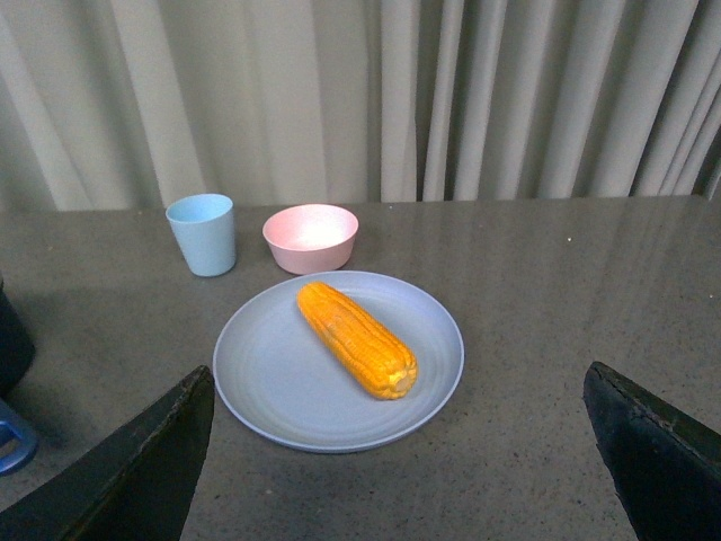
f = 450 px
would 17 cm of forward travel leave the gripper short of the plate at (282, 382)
Yes.
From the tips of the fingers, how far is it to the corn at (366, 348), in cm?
Roughly 28.0 cm.
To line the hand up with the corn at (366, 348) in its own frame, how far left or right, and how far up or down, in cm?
Left by 0.4 cm / down by 17.3 cm.
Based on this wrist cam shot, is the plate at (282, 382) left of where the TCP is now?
Yes.
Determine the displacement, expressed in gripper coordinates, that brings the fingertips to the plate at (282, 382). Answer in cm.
Left by 7.9 cm / down by 21.3 cm / forward by 22.2 cm.
